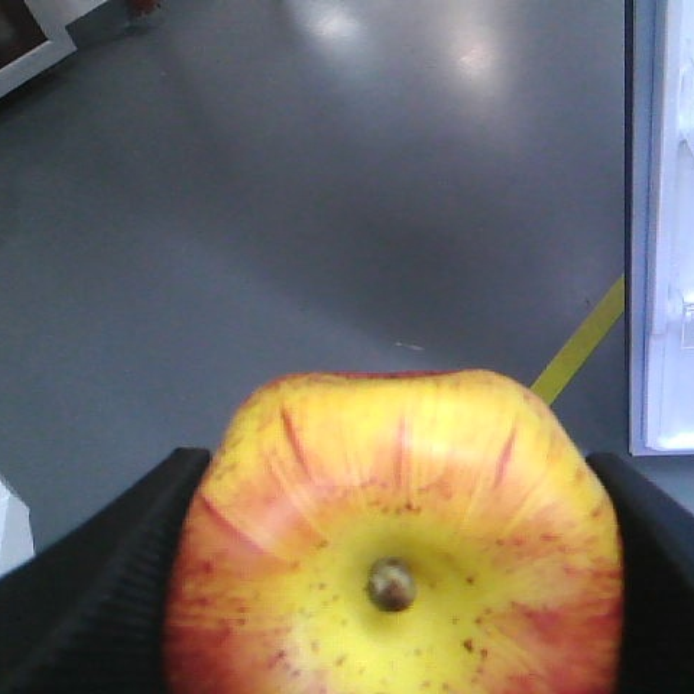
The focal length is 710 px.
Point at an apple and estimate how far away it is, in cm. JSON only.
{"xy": [399, 534], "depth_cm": 9.6}
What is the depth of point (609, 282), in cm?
155.9
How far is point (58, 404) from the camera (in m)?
1.704
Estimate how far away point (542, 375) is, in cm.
143.1
